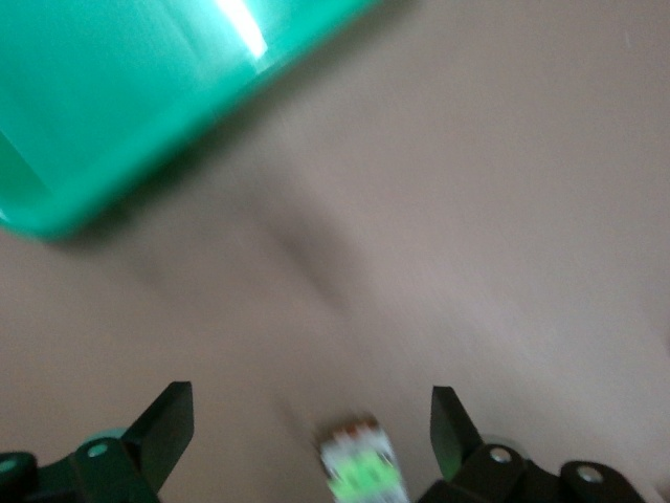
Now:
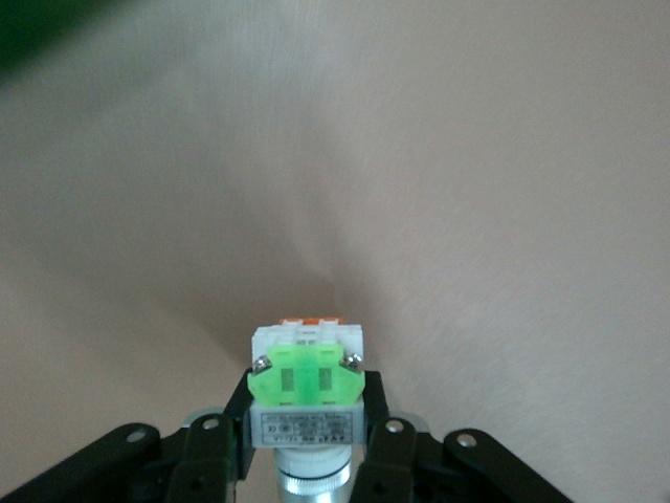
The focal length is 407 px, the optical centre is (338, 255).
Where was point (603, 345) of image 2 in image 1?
[600, 382]
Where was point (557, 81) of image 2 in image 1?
[556, 194]
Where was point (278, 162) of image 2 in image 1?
[350, 272]
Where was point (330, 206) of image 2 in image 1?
[392, 301]
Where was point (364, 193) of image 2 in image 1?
[417, 289]
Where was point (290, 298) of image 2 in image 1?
[366, 370]
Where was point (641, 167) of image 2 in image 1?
[621, 251]
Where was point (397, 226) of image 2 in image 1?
[443, 311]
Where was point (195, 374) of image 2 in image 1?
[296, 433]
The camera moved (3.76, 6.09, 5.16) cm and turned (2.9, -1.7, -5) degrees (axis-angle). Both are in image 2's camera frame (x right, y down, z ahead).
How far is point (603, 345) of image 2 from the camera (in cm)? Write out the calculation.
In image 1: (600, 382)
Lens distortion: small
Without the rotation = (600, 382) rotated by (-2.9, 1.7, 5) degrees = (609, 432)
Shift in y = 432 - 345 = 87 px
Pixels from centre = 432 - 255 = 177 px
Depth = (focal length * move down - pixels from centre * move ahead) / shift = (407 * 6.09 - 177 * 5.16) / 87 = (2478.63 - 913.32) / 87 = 1565.31 / 87 = 18.0 cm
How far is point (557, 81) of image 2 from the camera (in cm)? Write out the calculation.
In image 1: (556, 194)
Lens distortion: small
Without the rotation = (556, 194) rotated by (-2.9, 1.7, 5) degrees = (574, 234)
Shift in y = 234 - 81 = 153 px
Pixels from centre = 234 - 255 = -21 px
Depth = (focal length * move down - pixels from centre * move ahead) / shift = (407 * 6.09 - (-21) * 5.16) / 153 = (2478.63 - (-108.36)) / 153 = 2586.99 / 153 = 16.9 cm
